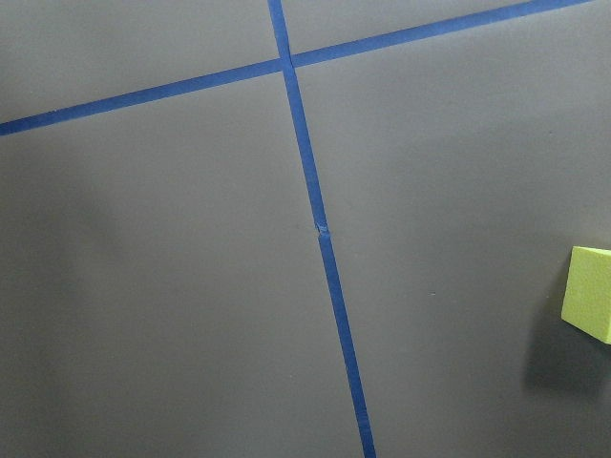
### What's the camera's distance to the surface at (90, 338)? Reply in plain English.
The camera is 375 mm from the surface at (90, 338).

### Please report the distance between the lens and the surface at (58, 27). Reply in plain English.
Somewhere near 350 mm.

### Give me the range from the camera to the surface at (112, 192). Reply in plain English.
I'd estimate 362 mm.

